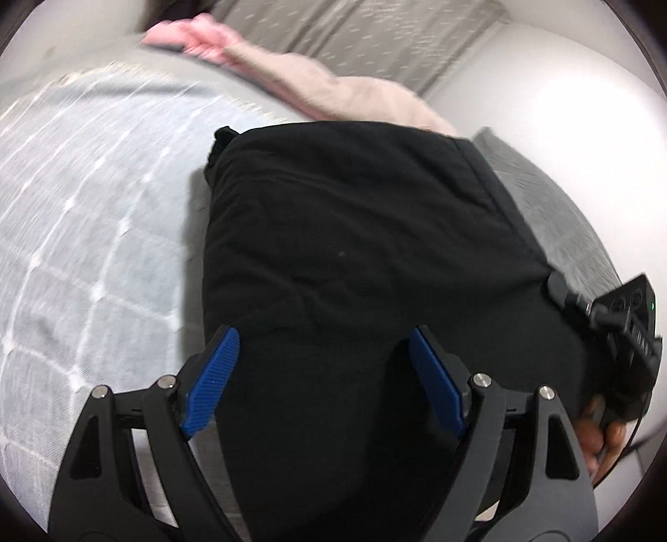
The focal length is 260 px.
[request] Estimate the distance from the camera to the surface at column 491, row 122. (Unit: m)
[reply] The estimated depth of the surface at column 491, row 122 from the camera is 1.528 meters.
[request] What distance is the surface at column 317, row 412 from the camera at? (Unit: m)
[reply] The surface at column 317, row 412 has a depth from the camera of 0.102 meters.
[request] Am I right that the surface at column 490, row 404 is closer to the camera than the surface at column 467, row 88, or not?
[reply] Yes.
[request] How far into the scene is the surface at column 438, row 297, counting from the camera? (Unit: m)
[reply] The surface at column 438, row 297 appears at a camera distance of 0.134 meters.
